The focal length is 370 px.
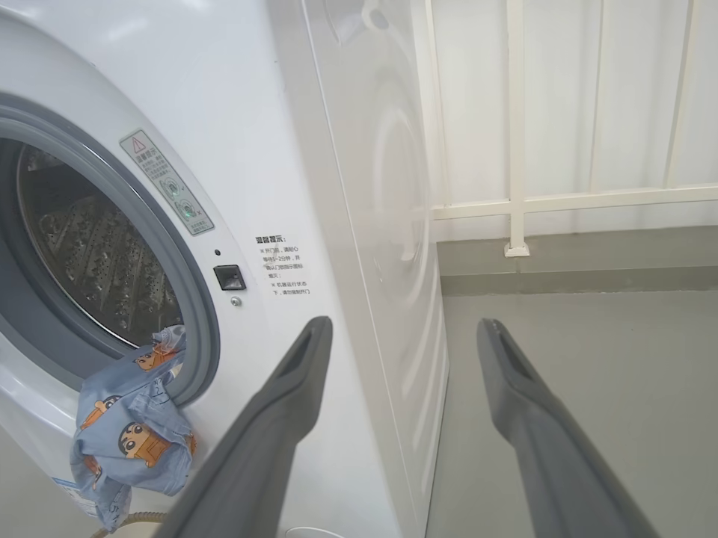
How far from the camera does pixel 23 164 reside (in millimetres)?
450

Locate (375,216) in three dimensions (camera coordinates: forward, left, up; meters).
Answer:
(0.339, -0.016, 0.047)

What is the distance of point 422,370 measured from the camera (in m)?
0.509

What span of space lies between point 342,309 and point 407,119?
312 millimetres

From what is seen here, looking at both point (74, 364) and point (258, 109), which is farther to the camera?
point (74, 364)

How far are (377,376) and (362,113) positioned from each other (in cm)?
22.3

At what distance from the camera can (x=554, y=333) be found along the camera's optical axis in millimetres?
806

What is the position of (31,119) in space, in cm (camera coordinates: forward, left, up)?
(30.5, 24.7, 11.3)

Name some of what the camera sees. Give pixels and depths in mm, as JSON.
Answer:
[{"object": "white railing", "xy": [626, 195], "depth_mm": 927}]

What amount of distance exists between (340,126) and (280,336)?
0.161m

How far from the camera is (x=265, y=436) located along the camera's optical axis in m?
0.073

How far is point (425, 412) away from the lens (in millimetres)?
519

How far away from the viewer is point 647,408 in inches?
22.72

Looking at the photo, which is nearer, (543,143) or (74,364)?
(74,364)

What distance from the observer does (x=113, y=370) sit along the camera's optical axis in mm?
459

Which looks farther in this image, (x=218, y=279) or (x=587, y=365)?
(x=587, y=365)

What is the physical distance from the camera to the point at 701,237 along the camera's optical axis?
0.912 m

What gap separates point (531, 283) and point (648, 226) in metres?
0.410
